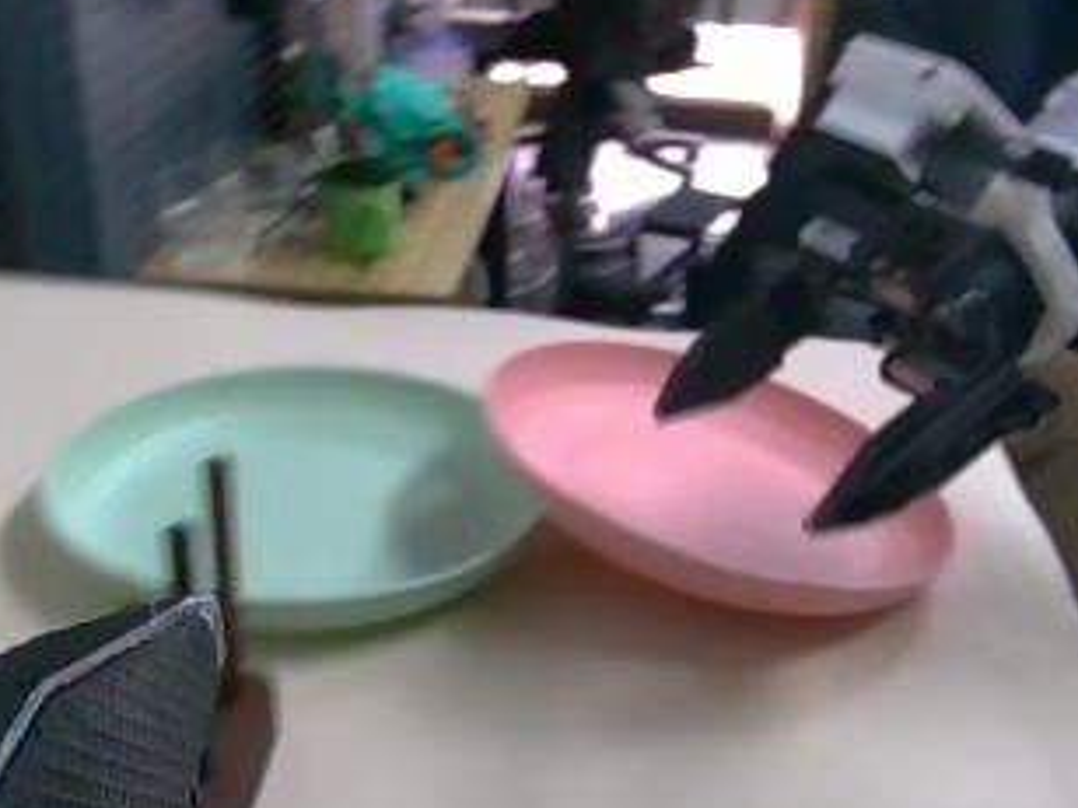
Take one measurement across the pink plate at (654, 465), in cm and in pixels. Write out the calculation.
Physical span ≈ 17.6 cm
Endpoints: (486, 417), (946, 551)
Apparent span = √((946 - 486)² + (551 - 417)²) = 479 px
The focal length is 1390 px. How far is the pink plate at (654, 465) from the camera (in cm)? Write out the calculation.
Depth = focal length × physical span / apparent span = 1390 × 17.6 / 479 = 51.1 cm
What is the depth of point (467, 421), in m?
0.569
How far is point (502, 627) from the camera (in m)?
0.462
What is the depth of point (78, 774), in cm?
7.8
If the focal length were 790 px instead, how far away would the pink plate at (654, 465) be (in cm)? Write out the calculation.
Depth = focal length × physical span / apparent span = 790 × 17.6 / 479 = 29.0 cm
